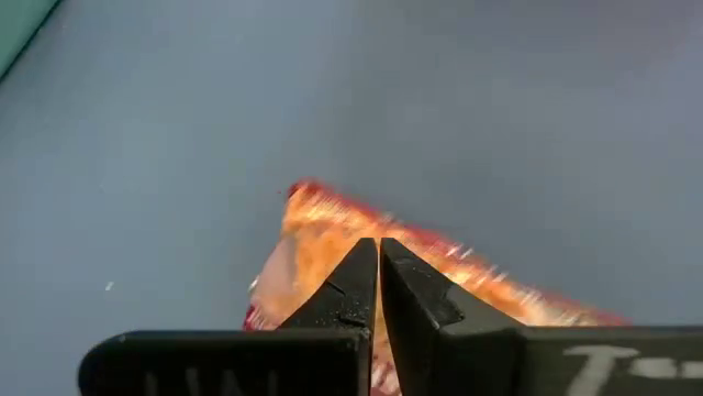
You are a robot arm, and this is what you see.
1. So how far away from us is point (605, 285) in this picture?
It's about 14.1 cm away.
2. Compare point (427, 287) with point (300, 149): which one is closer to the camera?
Point (427, 287) is closest.
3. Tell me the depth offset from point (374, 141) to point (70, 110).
Roughly 9.3 cm farther from the camera.
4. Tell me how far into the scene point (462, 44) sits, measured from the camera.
About 17.9 cm.
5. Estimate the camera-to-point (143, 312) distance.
About 21.5 cm.
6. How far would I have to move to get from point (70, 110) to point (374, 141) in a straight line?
Approximately 25.1 cm.
